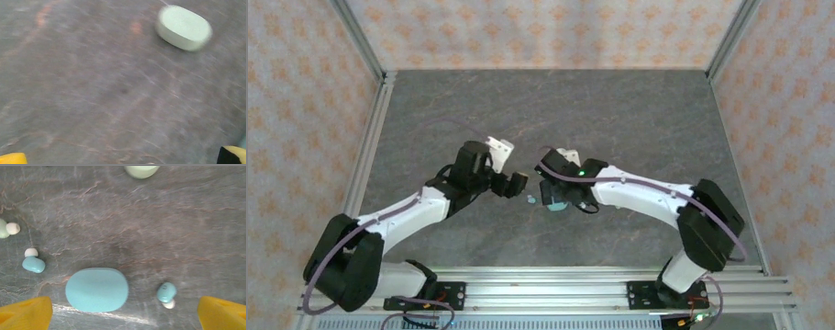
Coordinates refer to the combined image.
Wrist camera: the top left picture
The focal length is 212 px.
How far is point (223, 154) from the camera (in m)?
0.088
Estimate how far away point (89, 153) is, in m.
0.188
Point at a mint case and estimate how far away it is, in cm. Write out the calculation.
Location: (183, 28)
Edges: (174, 45), (191, 11)
Size in the image = √((191 − 174)² + (45 − 11)²) = 38 px
True size ≈ 4.5 cm
Depth = focal length × true size ÷ size in the image = 212 × 4.5 ÷ 38 = 25.1 cm
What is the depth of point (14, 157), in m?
0.085
